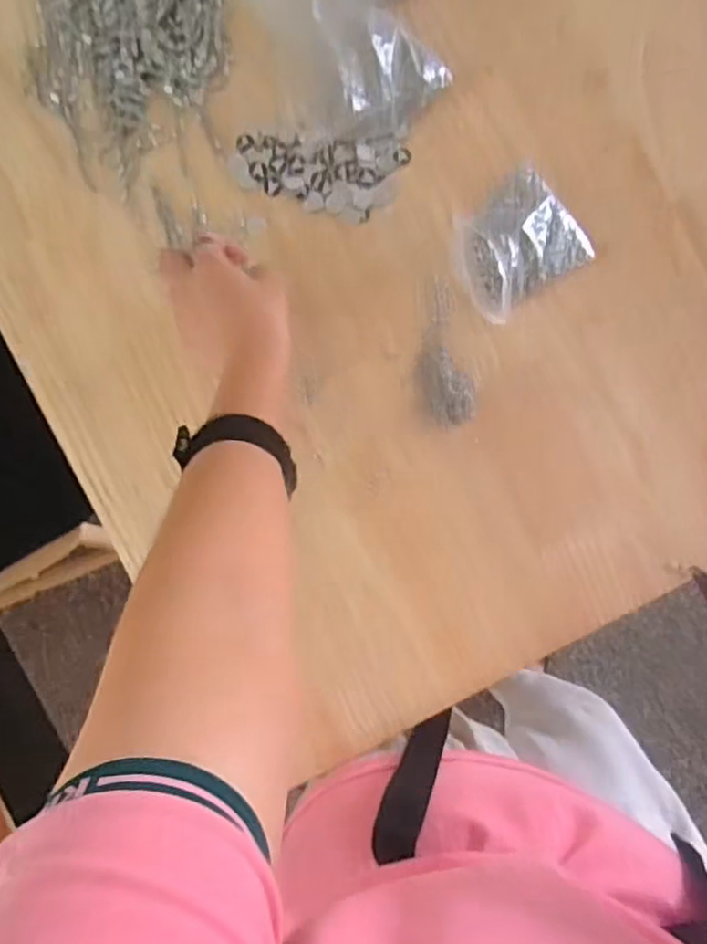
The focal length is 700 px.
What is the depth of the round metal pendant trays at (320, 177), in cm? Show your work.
Edge pixels: (230, 161), (408, 165)
True span ≈ 14.0 cm
Span in pixels = sqrt((408 - 230)^2 + (165 - 161)^2) = 178 px
Distance from the camera = focal length * true span / span in pixels = 700 * 14.0 / 178 = 55.1 cm
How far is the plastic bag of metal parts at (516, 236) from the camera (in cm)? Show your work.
Edge pixels: (463, 283), (571, 213)
True span ≈ 10.0 cm
Span in pixels = sqrt((571 - 463)^2 + (283 - 213)^2) = 129 px
Distance from the camera = focal length * true span / span in pixels = 700 * 10.0 / 129 = 54.3 cm
